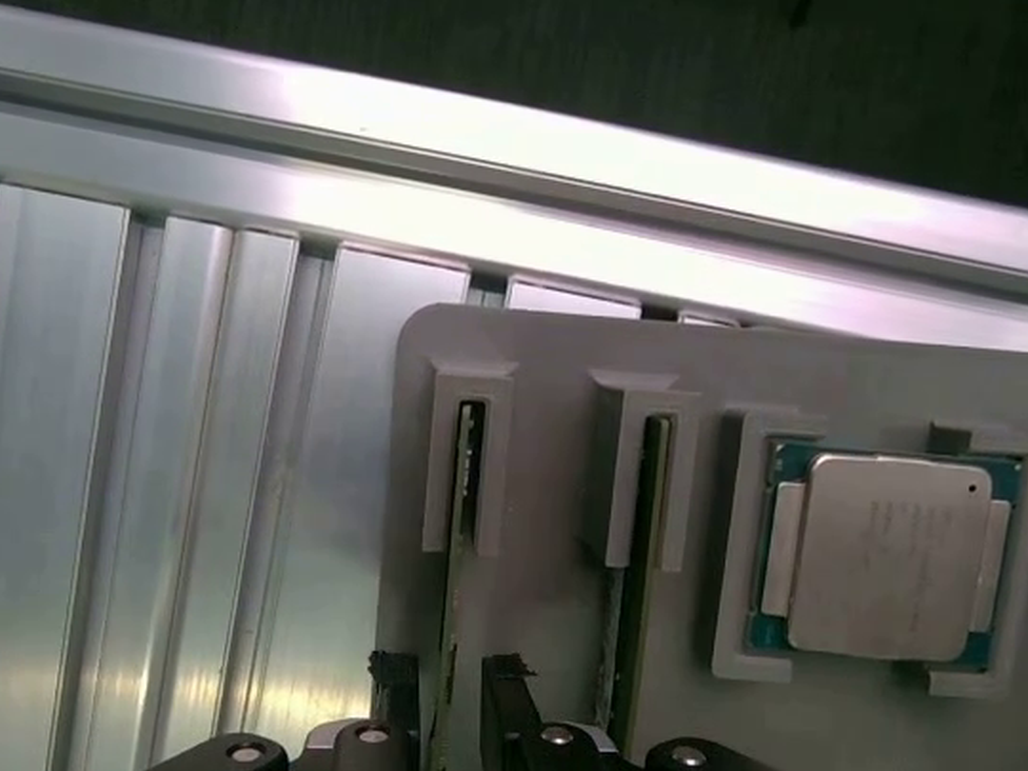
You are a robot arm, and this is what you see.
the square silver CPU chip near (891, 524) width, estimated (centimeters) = 4
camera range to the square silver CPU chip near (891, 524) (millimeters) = 152
